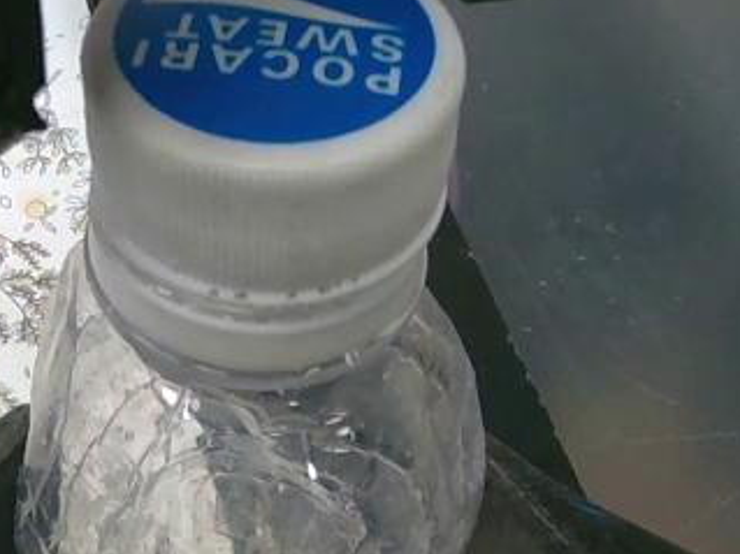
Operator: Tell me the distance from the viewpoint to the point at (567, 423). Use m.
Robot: Its depth is about 0.392 meters.
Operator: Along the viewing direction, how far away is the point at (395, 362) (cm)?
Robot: It's about 9.9 centimeters away.
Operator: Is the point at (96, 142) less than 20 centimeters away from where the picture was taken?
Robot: yes
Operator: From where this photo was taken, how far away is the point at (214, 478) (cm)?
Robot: 9.1 centimeters from the camera.
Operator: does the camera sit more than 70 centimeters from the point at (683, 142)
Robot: no
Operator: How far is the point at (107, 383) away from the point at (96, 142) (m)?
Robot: Roughly 0.032 meters in a straight line.
